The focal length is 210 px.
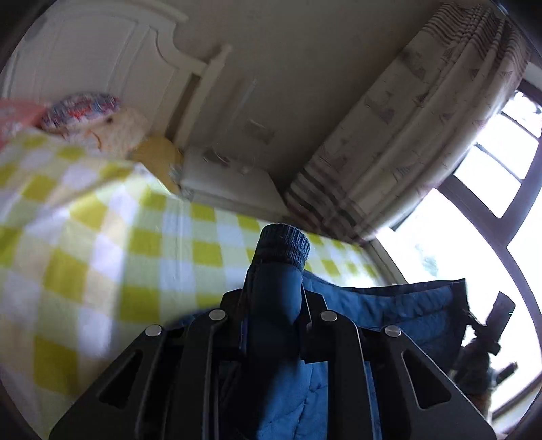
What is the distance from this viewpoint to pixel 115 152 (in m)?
0.53

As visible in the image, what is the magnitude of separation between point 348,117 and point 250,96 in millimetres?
506

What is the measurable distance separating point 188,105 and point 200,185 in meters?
0.43

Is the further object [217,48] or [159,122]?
[159,122]

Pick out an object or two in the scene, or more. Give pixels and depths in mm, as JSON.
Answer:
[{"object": "dark ribbed cuff", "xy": [280, 246], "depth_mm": 104}]

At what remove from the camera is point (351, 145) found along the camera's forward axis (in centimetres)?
92.0

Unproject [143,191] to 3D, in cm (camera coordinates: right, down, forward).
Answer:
(-25.6, -6.5, 35.3)

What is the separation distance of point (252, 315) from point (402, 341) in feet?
0.20

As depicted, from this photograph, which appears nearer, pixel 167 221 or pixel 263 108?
pixel 167 221

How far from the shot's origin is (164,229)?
0.34 metres

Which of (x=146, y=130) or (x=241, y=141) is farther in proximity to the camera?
(x=241, y=141)

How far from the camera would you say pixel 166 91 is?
73.2 centimetres

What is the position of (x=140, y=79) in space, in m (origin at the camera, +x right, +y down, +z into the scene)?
(-0.603, -0.663, 0.633)

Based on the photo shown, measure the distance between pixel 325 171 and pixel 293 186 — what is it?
18.8cm

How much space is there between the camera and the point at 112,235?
24.9 cm

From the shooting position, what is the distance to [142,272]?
0.855 feet

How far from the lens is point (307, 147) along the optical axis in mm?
1205

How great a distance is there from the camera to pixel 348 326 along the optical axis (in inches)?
2.72
